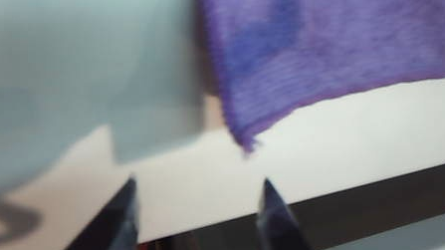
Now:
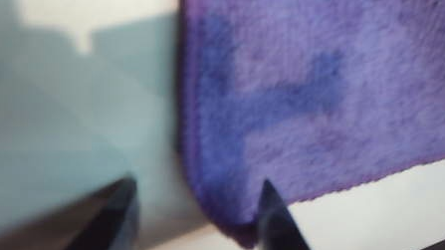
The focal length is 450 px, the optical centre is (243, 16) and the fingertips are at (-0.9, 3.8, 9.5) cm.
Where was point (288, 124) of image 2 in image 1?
[282, 27]
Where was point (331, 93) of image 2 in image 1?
[317, 1]
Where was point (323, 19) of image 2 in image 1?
out of view
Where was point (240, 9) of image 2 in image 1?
out of view
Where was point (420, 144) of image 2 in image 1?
[403, 62]
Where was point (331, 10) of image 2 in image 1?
out of view
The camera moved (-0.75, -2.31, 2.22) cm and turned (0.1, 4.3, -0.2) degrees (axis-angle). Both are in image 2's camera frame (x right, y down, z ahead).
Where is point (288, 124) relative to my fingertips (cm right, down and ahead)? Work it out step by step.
Same point in image 1: (282, 27)
Lens distortion: small
Without the rotation = (282, 27) rotated by (-0.1, -4.3, 0.2) degrees = (248, 28)
Shift in y = 28 - 124 = -96 px
Pixels from centre = 28 - 16 = 12 px
Depth = (focal length * move down - pixels from centre * move ahead) / shift = (450 * (-2.31) - 12 * 2.22) / (-96) = (-1039.5 - 26.64) / (-96) = -1066.14 / (-96) = 11.1 cm
Right of the camera = (x - centre x) * depth / focal length = (288 - 243) * 11.1 / 450 = 1.1 cm
Down from the camera = (y - centre y) * depth / focal length = (124 - 16) * 11.1 / 450 = 2.7 cm
Offset = (right, down, depth) - fingertips = (1.1, 2.7, 11.1) - (-0.9, 3.8, 9.5) = (2.0, -1.1, 1.6) cm
Would the fingertips close on that exact spot? no
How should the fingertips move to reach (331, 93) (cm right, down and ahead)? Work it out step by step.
Same point in image 1: (317, 1)
Lens distortion: small
Without the rotation = (317, 1) rotated by (-0.1, -4.3, 0.2) degrees = (283, 2)
Shift in y = 2 - 93 = -91 px
Pixels from centre = 2 - 16 = -14 px
Depth = (focal length * move down - pixels from centre * move ahead) / shift = (450 * (-2.31) - (-14) * 2.22) / (-91) = (-1039.5 - (-31.08)) / (-91) = -1008.42 / (-91) = 11.1 cm
Right of the camera = (x - centre x) * depth / focal length = (331 - 243) * 11.1 / 450 = 2.2 cm
Down from the camera = (y - centre y) * depth / focal length = (93 - 16) * 11.1 / 450 = 1.9 cm
Offset = (right, down, depth) - fingertips = (2.2, 1.9, 11.1) - (-0.9, 3.8, 9.5) = (3.1, -1.9, 1.6) cm
Would the fingertips close on that exact spot? no
